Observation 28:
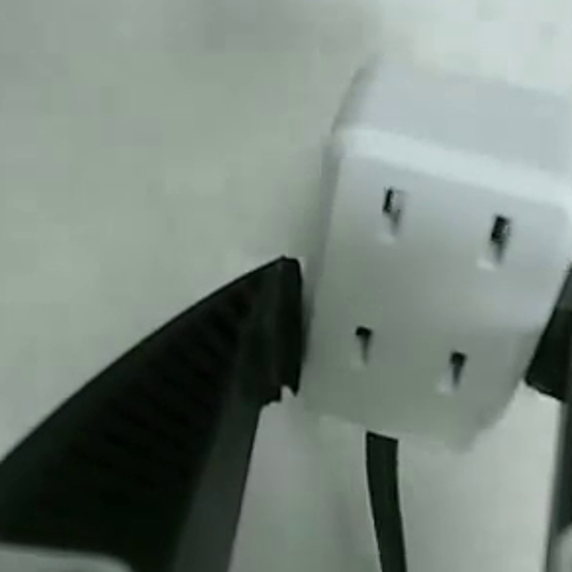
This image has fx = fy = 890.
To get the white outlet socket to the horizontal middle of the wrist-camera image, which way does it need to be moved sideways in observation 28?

Left.

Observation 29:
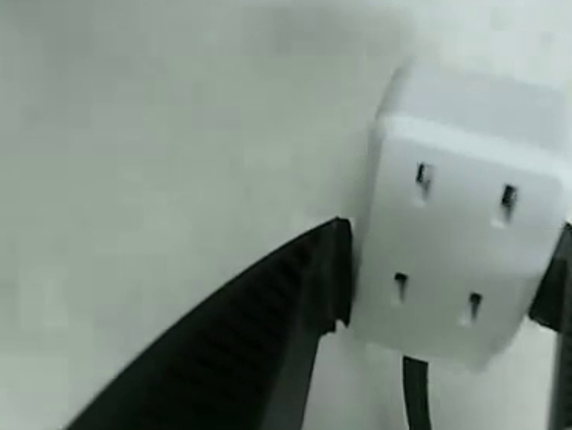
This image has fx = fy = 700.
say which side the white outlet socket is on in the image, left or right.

Right.

